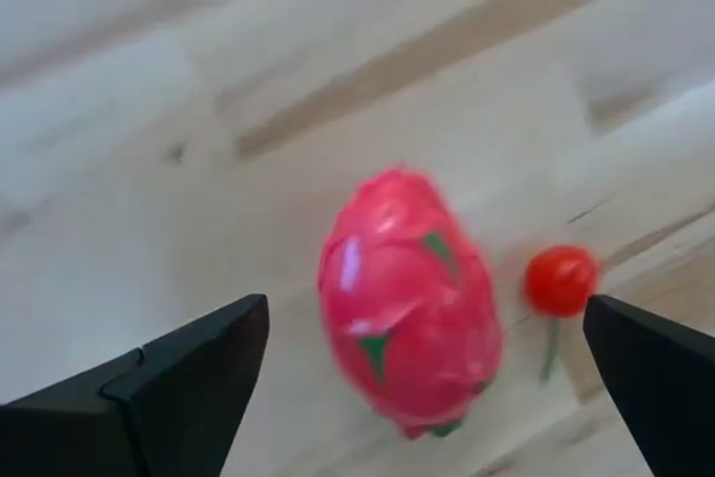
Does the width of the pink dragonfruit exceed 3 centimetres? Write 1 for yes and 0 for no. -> 1
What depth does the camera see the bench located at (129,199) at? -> 12.4 centimetres
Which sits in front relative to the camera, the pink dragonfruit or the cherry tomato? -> the pink dragonfruit
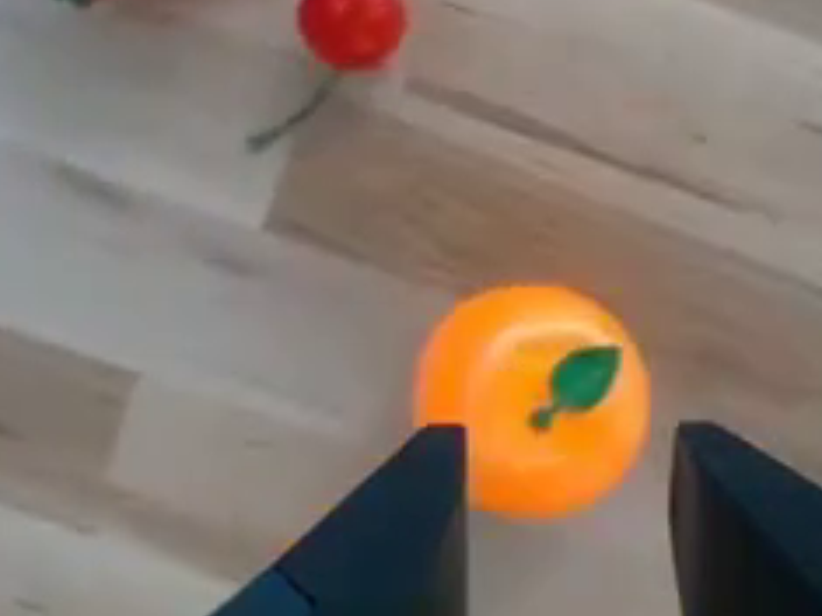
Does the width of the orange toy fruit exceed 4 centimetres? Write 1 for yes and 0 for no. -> 1
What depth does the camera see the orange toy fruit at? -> 24.3 centimetres
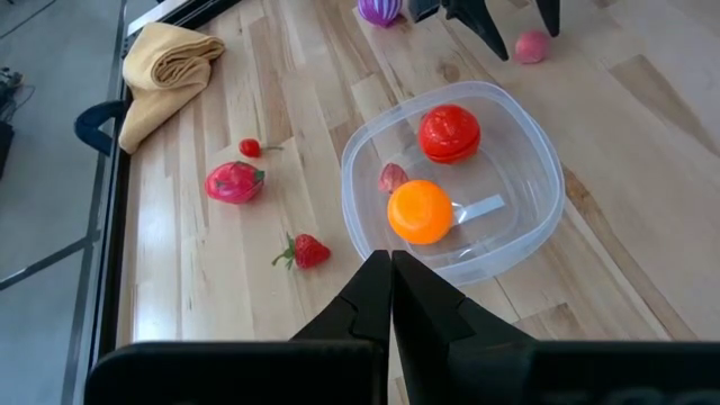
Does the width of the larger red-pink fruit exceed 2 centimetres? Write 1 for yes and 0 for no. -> 1
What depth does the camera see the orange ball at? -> 28.7 centimetres
